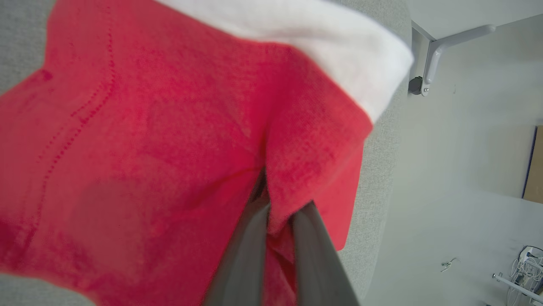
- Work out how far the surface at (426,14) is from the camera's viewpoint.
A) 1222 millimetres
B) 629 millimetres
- B) 629 millimetres
